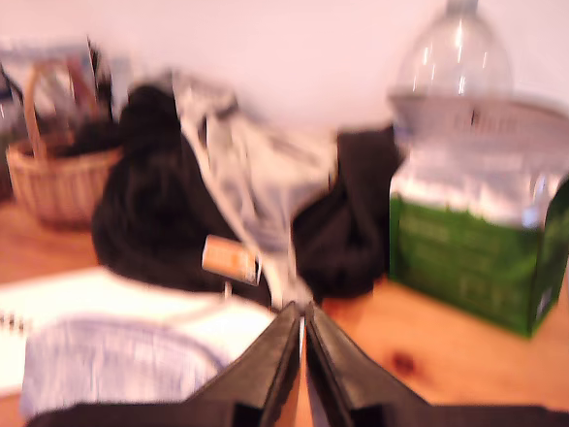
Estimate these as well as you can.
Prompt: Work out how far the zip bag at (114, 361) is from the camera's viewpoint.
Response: That's 34.3 cm.

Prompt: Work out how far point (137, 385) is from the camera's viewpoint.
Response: That's 33.6 cm.

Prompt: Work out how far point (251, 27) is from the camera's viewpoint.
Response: That's 78.5 cm.

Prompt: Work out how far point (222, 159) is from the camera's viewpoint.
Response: That's 63.1 cm.

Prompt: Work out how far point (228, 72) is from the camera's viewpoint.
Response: That's 84.2 cm.

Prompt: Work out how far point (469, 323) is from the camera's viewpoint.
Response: That's 47.1 cm.

